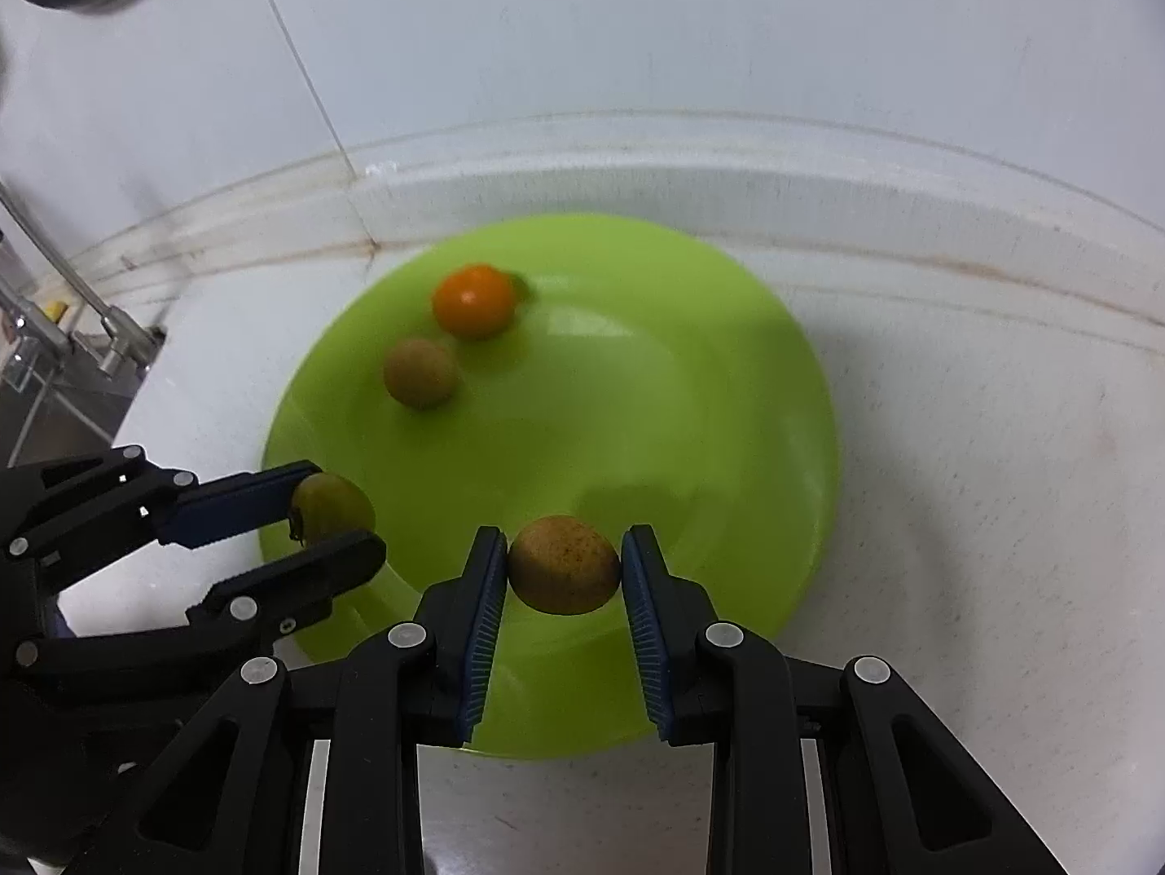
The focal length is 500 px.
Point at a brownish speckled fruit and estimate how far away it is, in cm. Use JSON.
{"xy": [564, 565], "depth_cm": 11.2}
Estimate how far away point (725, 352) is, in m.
0.179
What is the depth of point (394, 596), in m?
0.158
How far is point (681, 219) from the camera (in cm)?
22.6
